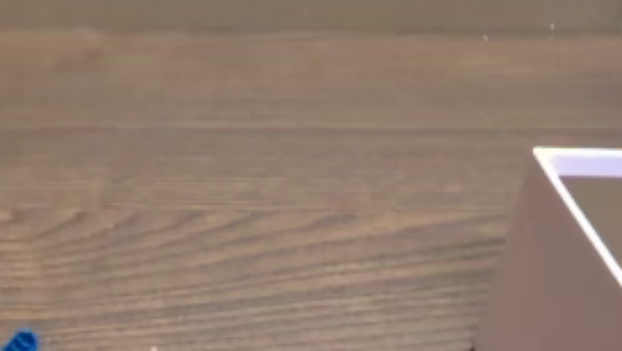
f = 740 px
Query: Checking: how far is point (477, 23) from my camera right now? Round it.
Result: 64 cm
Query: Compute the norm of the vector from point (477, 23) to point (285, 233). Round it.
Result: 33 cm
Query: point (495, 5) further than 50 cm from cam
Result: yes
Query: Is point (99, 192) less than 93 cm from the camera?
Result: yes
